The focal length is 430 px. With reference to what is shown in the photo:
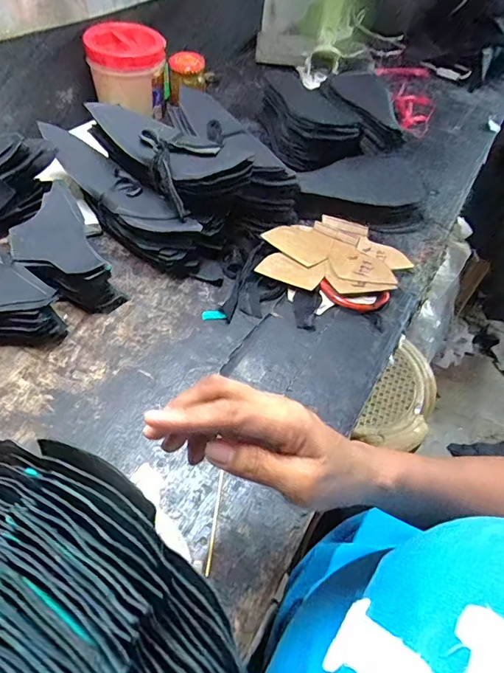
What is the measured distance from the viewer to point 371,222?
66.0 centimetres

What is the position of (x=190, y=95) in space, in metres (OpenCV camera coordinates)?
(-0.091, -0.354, 0.635)

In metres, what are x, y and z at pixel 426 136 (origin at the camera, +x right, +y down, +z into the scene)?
(0.345, -0.397, 0.855)

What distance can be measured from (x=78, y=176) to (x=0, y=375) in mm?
271

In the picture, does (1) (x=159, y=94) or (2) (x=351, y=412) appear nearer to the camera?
(2) (x=351, y=412)

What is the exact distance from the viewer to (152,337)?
19.57 inches

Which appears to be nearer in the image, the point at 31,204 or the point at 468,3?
the point at 31,204

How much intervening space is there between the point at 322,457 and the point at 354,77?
2.662ft

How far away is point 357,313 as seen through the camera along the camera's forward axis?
54.0 centimetres

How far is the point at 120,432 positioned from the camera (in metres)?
0.420

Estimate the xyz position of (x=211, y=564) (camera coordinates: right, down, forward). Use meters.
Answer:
(-0.033, 0.186, 0.352)

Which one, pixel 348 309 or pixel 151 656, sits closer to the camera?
pixel 151 656

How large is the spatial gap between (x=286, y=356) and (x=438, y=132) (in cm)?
67.1

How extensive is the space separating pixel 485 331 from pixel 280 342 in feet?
4.428

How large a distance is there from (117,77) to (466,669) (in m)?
0.808

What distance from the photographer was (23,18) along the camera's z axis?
62.4cm

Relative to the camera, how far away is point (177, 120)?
0.637 meters

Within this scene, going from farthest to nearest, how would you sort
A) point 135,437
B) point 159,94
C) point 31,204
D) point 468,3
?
point 468,3, point 159,94, point 31,204, point 135,437

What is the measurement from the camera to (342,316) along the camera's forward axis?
538mm

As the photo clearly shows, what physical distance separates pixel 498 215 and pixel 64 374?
1166 millimetres

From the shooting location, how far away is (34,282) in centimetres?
45.8

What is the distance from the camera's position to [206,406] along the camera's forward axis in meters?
0.247

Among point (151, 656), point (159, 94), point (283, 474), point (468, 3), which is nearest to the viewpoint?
point (151, 656)
